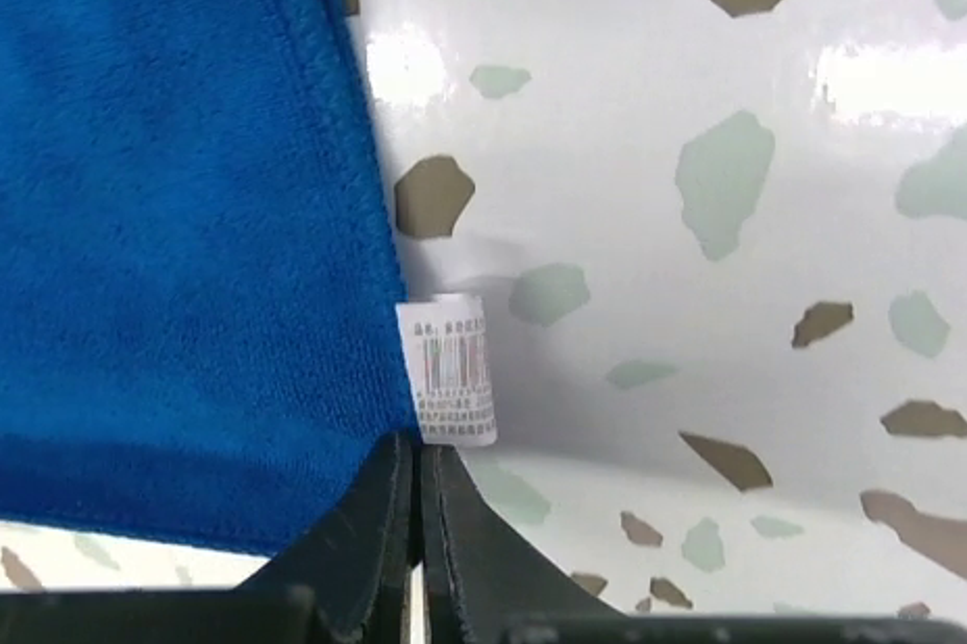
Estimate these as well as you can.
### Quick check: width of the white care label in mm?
Maybe 14 mm.

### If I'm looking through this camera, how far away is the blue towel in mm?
157 mm.

